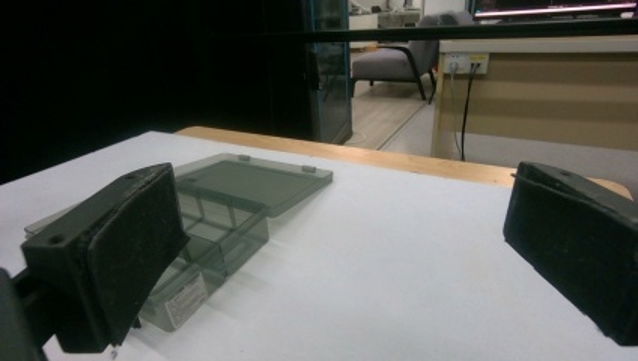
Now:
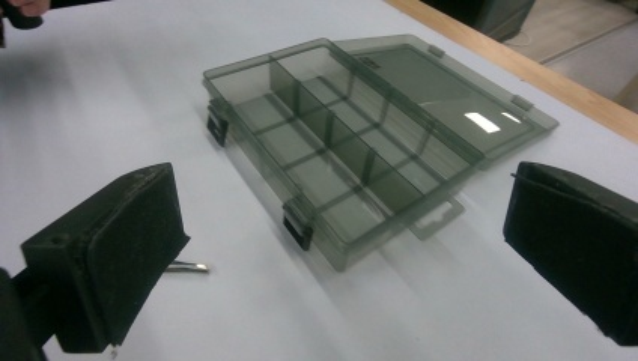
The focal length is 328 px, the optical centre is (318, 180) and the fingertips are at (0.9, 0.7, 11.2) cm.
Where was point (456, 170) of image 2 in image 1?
[244, 220]
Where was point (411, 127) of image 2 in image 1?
[220, 209]
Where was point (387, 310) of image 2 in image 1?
[216, 342]
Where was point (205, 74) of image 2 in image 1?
[26, 229]
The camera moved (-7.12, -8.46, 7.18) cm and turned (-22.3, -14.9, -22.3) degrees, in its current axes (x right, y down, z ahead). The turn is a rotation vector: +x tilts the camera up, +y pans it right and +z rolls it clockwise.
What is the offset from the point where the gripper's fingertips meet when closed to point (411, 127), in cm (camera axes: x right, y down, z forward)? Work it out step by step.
Same point in image 1: (220, 209)
Lens distortion: small
With the camera's turn undone = (220, 209) rotated by (22.3, 14.9, 22.3) degrees = (326, 58)
Parallax in x = 326 - 411 = -85 px
Pixels from centre = 326 - 318 = 8 px
Depth = (focal length * move right - pixels from centre * move ahead) / parallax = (328 * (-7.12) - 8 * 7.18) / (-85) = (-2335.36 - 57.44) / (-85) = -2392.8 / (-85) = 28.2 cm
Right of the camera = (x - centre x) * depth / focal length = (411 - 318) * 28.2 / 328 = 8.0 cm
Down from the camera = (y - centre y) * depth / focal length = (127 - 180) * 28.2 / 328 = -4.6 cm
Offset = (right, down, depth) - fingertips = (8.0, -4.6, 28.2) - (0.9, 0.7, 11.2) = (7.1, -5.3, 17.0) cm
Is that point where the fingertips would close? no
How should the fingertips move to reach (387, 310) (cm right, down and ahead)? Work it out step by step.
Same point in image 1: (216, 342)
Lens distortion: small
With the camera's turn undone = (216, 342) rotated by (22.3, 14.9, 22.3) degrees = (285, 173)
Parallax in y = 173 - 310 = -137 px
Pixels from centre = 173 - 180 = -7 px
Depth = (focal length * move down - pixels from centre * move ahead) / parallax = (328 * (-8.46) - (-7) * 7.18) / (-137) = (-2774.88 - (-50.26)) / (-137) = -2724.62 / (-137) = 19.9 cm
Right of the camera = (x - centre x) * depth / focal length = (387 - 318) * 19.9 / 328 = 4.2 cm
Down from the camera = (y - centre y) * depth / focal length = (310 - 180) * 19.9 / 328 = 7.9 cm
Offset = (right, down, depth) - fingertips = (4.2, 7.9, 19.9) - (0.9, 0.7, 11.2) = (3.3, 7.2, 8.7) cm
Is that point where the fingertips would close? no
